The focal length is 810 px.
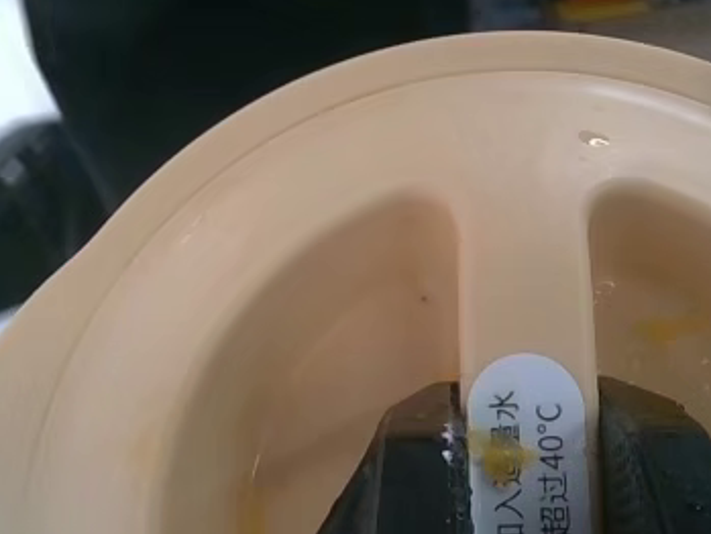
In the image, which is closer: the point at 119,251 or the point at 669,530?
the point at 669,530

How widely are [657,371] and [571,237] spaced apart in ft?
0.077

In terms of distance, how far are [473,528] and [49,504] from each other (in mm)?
53

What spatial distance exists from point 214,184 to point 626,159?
5.6 centimetres

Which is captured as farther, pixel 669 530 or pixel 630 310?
pixel 630 310

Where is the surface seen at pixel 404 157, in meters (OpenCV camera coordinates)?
(0.007, -0.014, 0.108)

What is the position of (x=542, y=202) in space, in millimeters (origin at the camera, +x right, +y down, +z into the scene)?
(24, -8, 103)

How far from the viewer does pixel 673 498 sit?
6.6 centimetres

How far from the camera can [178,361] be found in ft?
0.324

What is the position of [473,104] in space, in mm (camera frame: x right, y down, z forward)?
(16, -22, 112)

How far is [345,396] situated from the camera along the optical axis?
10.7 cm

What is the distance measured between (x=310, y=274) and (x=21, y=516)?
45 mm

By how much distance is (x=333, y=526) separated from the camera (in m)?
0.067

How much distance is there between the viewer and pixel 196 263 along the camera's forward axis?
10.6 cm

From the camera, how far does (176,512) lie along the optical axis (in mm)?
93

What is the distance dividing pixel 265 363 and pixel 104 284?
0.024 metres

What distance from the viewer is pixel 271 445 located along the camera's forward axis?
0.348ft

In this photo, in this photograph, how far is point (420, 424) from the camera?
81 millimetres

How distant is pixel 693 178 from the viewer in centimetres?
10.6

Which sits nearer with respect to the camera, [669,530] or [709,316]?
[669,530]

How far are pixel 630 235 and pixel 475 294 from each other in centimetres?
2.6
